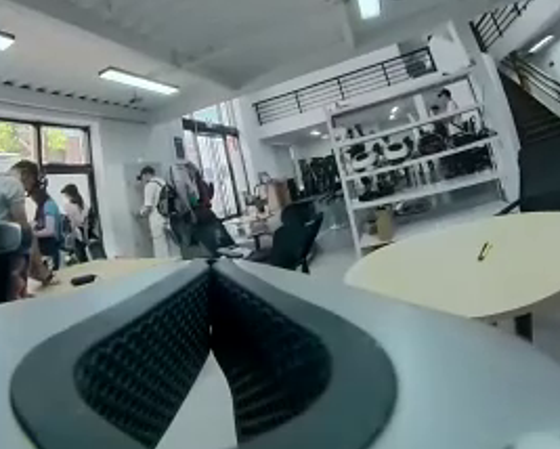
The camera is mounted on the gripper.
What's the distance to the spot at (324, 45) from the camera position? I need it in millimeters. Close to 3954mm.
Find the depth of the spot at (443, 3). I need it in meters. Close to 3.471m.
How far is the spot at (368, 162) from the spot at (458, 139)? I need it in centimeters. Looks like 112.9cm.
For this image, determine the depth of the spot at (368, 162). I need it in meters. Roughly 3.962m from the viewpoint.
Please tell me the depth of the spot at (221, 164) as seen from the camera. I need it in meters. Roughly 5.820m from the viewpoint.
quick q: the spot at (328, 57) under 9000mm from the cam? Yes
